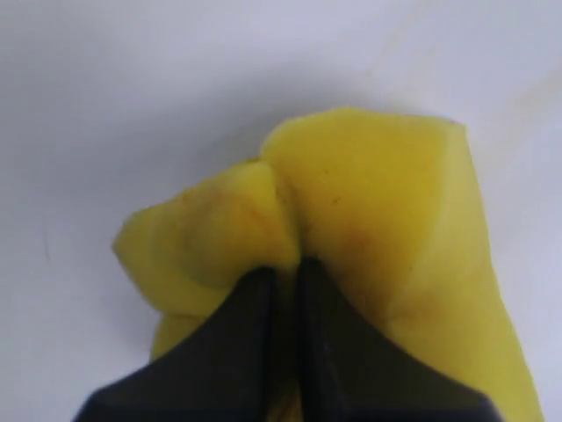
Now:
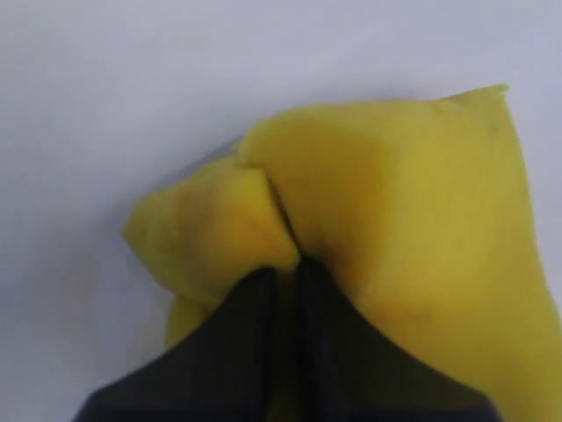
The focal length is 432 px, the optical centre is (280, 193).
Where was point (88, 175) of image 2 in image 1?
[325, 75]
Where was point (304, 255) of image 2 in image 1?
moved
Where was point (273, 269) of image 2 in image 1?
on the gripper
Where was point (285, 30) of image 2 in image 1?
out of view
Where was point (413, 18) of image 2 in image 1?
out of view
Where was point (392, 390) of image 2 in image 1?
on the gripper
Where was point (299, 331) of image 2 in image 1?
on the gripper
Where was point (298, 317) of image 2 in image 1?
on the gripper
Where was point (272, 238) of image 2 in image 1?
moved
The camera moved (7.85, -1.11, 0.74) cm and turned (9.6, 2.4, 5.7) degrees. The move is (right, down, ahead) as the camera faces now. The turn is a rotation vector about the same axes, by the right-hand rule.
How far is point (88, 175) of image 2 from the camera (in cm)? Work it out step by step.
Match in image 1: (325, 75)
Lens distortion: small
Without the rotation = (325, 75) rotated by (-9.6, -2.4, -5.7) degrees = (298, 147)
Shift in x = 298 - 88 = 210 px
Pixels from centre = 298 - 280 = 18 px
Depth = (focal length × move right - pixels from centre × move ahead) / shift = (432 × 7.85 - 18 × 0.74) / 210 = (3391.2 - 13.32) / 210 = 3377.88 / 210 = 16.1 cm
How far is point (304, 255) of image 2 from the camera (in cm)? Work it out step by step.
Match in image 1: it moved, so can't triangulate
Depth ≈ 12.4 cm
